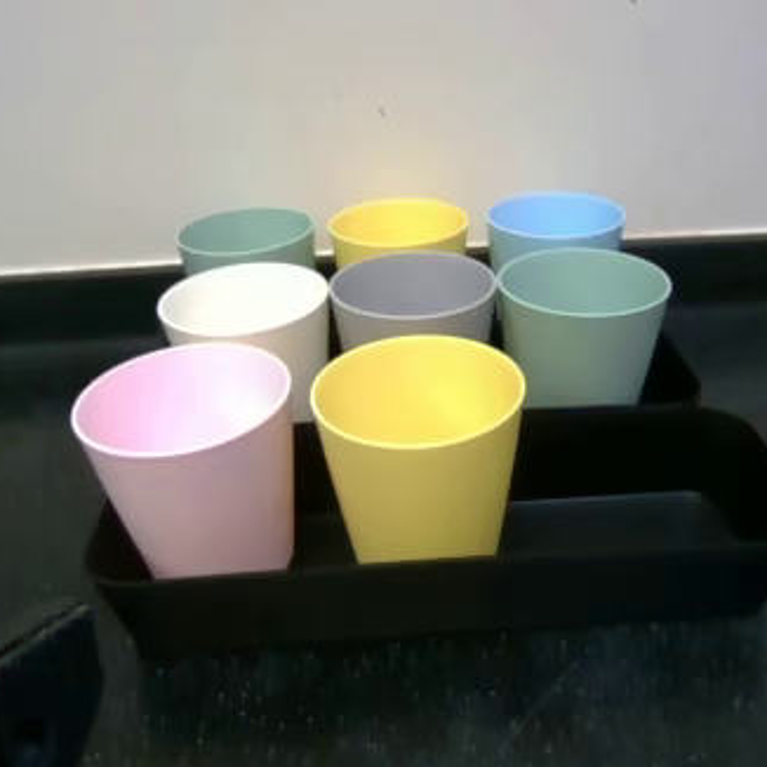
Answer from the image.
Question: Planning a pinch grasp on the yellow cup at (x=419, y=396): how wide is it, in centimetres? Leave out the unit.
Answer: 6

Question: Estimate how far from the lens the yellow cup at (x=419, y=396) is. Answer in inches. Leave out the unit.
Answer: 12

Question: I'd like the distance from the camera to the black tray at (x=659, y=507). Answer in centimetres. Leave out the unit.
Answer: 34

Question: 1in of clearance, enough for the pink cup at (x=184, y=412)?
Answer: no

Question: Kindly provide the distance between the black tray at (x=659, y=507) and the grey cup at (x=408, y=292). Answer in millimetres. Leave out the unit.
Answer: 157

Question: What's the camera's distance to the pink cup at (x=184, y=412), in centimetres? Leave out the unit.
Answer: 30

